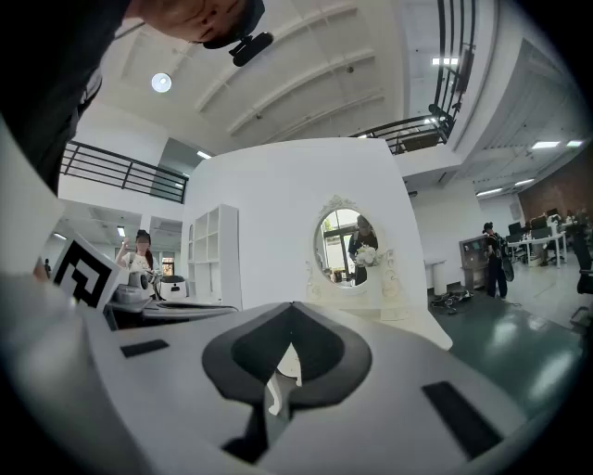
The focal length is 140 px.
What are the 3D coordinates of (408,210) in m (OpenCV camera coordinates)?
(0.724, -0.166, 0.739)

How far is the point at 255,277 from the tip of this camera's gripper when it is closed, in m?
1.323

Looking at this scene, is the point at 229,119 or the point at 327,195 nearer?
the point at 327,195

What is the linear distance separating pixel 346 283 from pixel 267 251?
737mm

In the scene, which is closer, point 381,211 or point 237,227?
point 381,211

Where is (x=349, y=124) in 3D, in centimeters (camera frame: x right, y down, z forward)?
(179.3, -361.4, 365.0)

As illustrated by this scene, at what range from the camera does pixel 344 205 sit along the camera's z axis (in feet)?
3.078

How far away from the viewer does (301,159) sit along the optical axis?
1203mm

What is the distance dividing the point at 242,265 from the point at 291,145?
1.380m

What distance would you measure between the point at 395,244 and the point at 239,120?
568.7 centimetres

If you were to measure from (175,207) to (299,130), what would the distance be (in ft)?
15.504

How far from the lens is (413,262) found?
27.09 inches

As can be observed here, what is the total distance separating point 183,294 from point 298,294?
7.558 ft

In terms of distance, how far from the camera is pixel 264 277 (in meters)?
1.260

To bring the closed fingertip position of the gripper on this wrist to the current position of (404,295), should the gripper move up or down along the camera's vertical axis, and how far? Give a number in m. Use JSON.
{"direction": "down", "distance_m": 0.306}

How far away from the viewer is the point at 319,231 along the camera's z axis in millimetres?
1039

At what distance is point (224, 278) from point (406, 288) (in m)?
1.529

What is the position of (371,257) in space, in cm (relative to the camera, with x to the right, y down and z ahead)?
(39.7, 11.0, 66.7)

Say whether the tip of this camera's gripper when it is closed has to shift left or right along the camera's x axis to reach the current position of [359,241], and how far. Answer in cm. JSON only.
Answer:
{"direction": "right", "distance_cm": 44.4}

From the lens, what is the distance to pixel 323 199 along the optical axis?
3.395ft

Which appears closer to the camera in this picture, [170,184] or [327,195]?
[327,195]

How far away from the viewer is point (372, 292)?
0.719 meters

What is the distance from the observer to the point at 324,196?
1.034m

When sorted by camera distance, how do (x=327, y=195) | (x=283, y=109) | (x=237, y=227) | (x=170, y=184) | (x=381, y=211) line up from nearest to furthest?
(x=381, y=211) → (x=327, y=195) → (x=237, y=227) → (x=170, y=184) → (x=283, y=109)

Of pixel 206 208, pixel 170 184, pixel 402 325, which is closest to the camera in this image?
pixel 402 325

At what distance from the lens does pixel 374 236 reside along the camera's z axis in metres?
0.829

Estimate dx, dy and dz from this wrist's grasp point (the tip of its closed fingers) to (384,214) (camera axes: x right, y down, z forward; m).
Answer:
(0.592, -0.192, 0.699)
